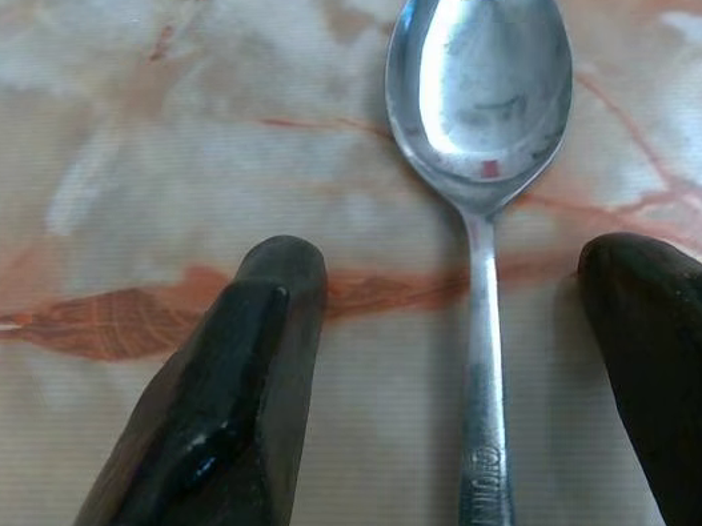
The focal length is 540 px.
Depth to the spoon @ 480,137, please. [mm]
116
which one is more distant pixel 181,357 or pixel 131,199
pixel 131,199
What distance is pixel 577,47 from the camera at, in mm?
125
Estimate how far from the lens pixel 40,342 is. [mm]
116
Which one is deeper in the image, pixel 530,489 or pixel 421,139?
pixel 421,139
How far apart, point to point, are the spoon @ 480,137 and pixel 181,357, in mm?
80
